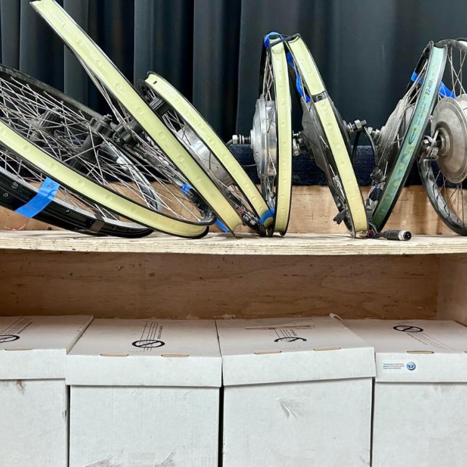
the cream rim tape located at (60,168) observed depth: 93.2 centimetres
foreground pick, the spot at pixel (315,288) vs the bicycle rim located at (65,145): The bicycle rim located at (65,145)
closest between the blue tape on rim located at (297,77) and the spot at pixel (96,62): The spot at pixel (96,62)
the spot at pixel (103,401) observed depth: 108.4 centimetres
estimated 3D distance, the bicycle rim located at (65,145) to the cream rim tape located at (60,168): 31.1 centimetres
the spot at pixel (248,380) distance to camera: 108.3 centimetres
